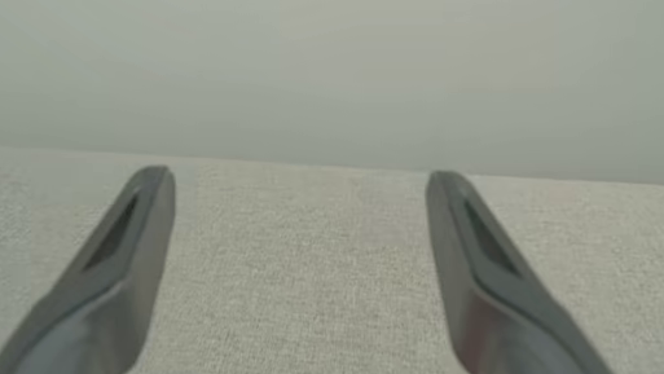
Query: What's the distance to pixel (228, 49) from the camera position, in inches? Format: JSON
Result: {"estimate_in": 24.9}
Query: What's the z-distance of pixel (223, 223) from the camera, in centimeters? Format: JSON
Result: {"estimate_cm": 37.4}
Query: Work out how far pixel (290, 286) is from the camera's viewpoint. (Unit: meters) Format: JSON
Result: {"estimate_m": 0.327}
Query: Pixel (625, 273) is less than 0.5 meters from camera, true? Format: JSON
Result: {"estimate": true}
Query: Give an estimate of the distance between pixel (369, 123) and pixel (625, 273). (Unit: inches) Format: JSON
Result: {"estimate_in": 13.2}
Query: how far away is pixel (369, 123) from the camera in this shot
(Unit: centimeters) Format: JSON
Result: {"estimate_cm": 64.7}
